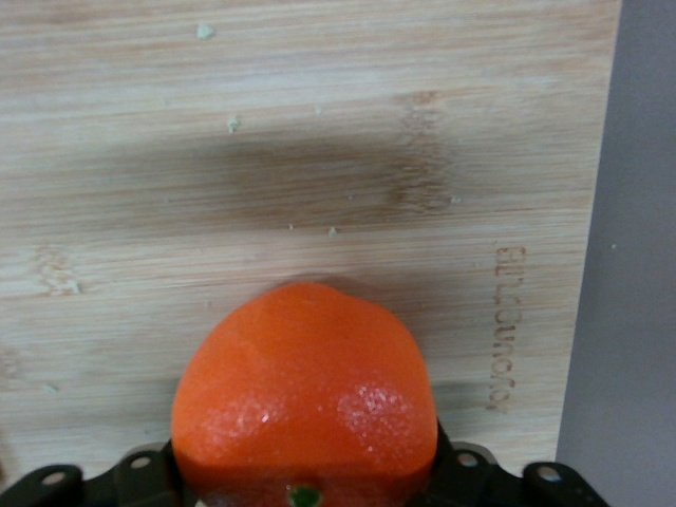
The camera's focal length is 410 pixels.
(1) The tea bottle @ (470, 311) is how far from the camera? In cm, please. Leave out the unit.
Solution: not found
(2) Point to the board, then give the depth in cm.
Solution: (317, 137), 12.1 cm
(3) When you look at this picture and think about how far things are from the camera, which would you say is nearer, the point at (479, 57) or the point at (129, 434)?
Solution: point at (479, 57)
